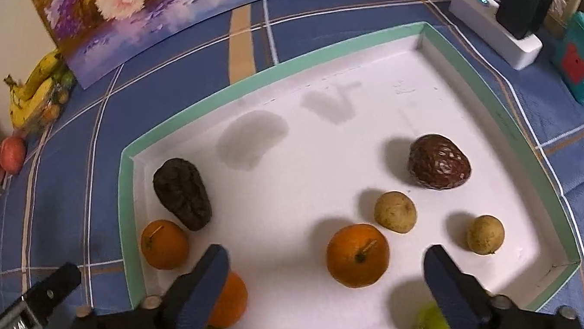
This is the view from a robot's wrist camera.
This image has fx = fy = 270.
Q1. In this image, which is closer: the brown round fruit near x=393, y=210 or the power strip?
A1. brown round fruit

Q2. check: width of the brown round fruit near x=393, y=210 < 50 mm? Reply YES or NO.
A2. YES

Q3. How far is it from the power strip near x=470, y=5 over to the brown round fruit near x=393, y=210 (mm)? Digits only.
A3. 256

